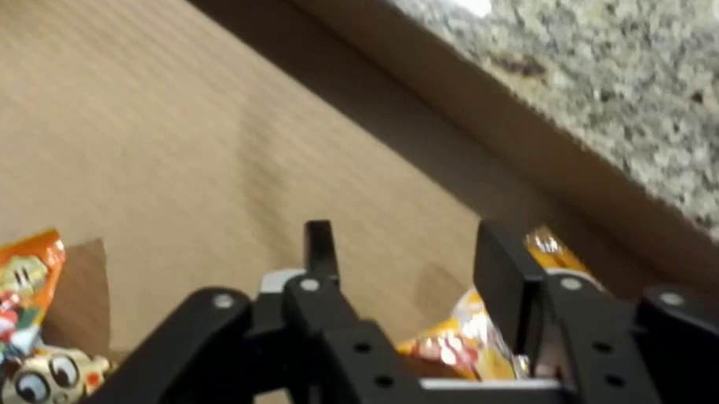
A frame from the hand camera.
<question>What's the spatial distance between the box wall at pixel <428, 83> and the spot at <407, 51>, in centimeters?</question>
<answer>1.9 cm</answer>
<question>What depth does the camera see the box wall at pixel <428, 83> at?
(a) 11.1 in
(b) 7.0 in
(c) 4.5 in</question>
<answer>a</answer>
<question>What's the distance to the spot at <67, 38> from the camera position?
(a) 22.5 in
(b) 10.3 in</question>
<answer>b</answer>
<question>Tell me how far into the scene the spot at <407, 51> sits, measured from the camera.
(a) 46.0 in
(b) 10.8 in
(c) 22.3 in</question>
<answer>b</answer>
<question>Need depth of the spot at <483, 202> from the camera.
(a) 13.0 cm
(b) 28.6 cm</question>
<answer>b</answer>
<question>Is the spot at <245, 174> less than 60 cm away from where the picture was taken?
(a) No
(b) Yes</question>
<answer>b</answer>
